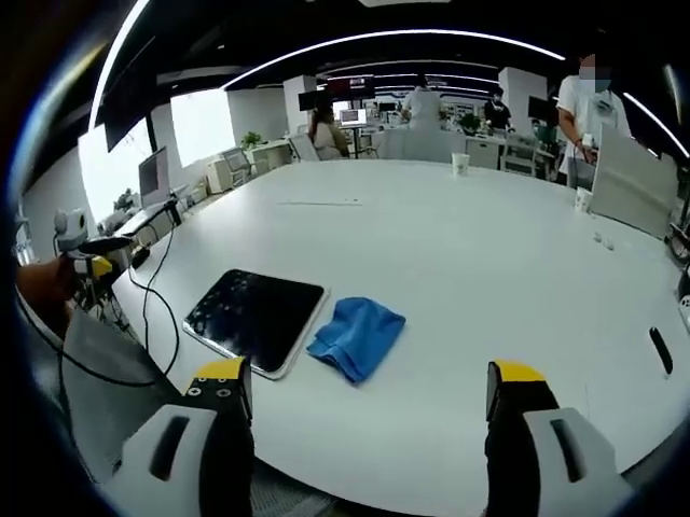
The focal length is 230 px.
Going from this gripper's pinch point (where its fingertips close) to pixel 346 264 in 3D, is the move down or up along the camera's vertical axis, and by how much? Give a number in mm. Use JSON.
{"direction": "up", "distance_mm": 50}

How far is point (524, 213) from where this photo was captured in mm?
510

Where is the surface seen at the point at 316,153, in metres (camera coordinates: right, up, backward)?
(-0.400, 1.046, -1.993)

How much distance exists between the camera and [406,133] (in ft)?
3.413

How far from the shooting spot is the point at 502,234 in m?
0.436

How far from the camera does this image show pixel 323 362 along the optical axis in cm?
24.7

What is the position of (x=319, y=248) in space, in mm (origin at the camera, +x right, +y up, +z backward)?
(-76, 26, -448)

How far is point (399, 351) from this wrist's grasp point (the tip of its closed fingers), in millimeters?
138

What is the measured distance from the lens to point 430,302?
30.7 centimetres

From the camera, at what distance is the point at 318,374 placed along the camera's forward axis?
0.235 meters

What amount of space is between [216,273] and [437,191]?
65.4 centimetres

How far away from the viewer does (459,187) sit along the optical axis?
68.5 cm

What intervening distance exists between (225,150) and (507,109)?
575.9 cm

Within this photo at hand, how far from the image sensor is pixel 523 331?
0.238m

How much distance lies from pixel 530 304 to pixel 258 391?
398mm

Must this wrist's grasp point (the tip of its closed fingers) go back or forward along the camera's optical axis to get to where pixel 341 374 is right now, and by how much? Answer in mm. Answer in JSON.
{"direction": "forward", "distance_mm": 105}

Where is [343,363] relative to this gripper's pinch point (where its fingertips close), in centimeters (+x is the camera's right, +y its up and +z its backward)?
(-2.7, -5.4, -9.8)

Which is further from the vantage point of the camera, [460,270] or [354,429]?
[460,270]

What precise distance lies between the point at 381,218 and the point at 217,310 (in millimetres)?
406

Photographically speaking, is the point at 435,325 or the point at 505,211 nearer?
the point at 435,325

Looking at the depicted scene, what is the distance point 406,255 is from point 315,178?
68.1 centimetres

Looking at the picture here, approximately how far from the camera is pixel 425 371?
0.225 m

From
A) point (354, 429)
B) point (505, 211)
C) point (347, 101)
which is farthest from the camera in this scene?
point (347, 101)

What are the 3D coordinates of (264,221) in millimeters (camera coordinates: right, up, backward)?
(-263, 114, -597)

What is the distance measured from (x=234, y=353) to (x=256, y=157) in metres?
4.142

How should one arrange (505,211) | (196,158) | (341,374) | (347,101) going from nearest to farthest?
(341,374) → (505,211) → (347,101) → (196,158)

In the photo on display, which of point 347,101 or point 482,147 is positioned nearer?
point 482,147
